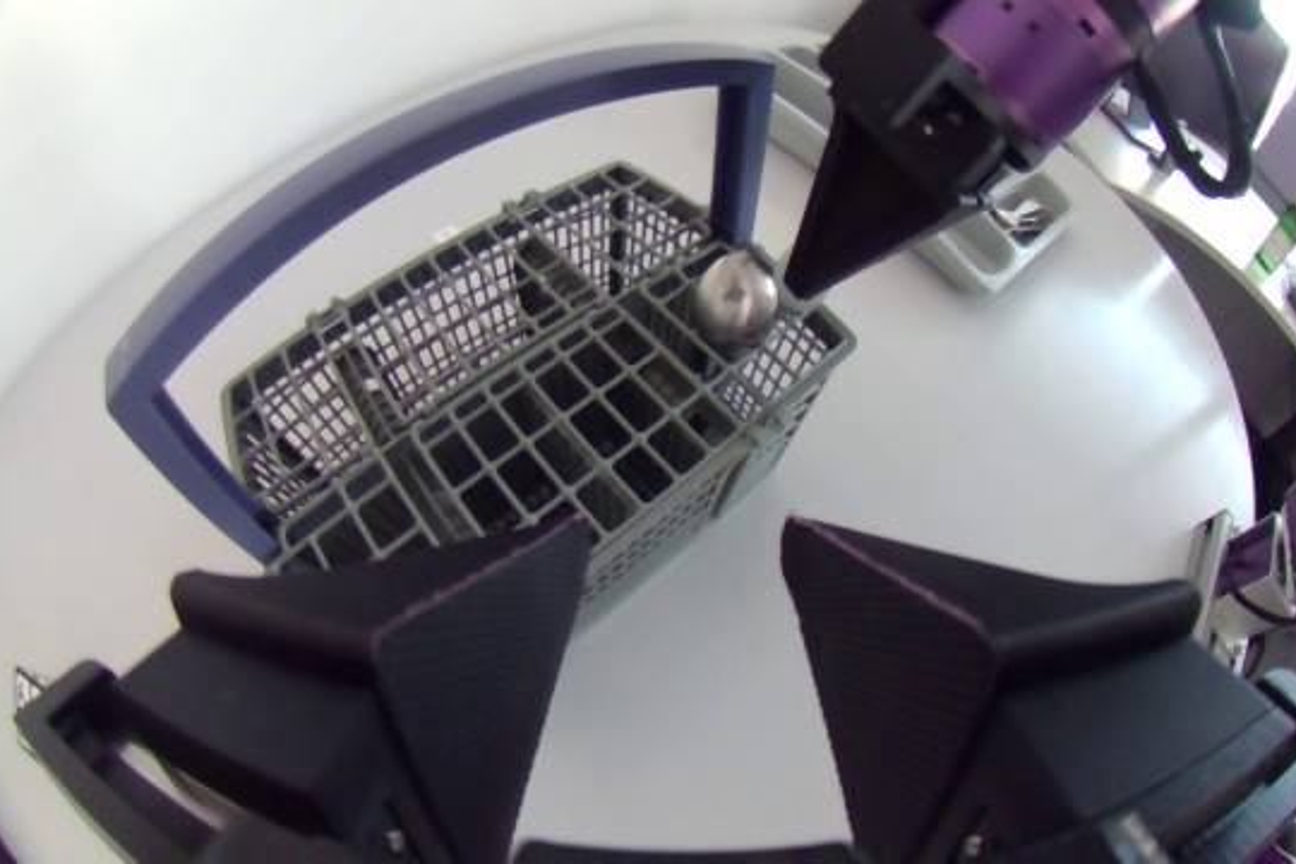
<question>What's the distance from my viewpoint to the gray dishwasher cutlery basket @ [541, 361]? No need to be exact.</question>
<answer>19 cm</answer>
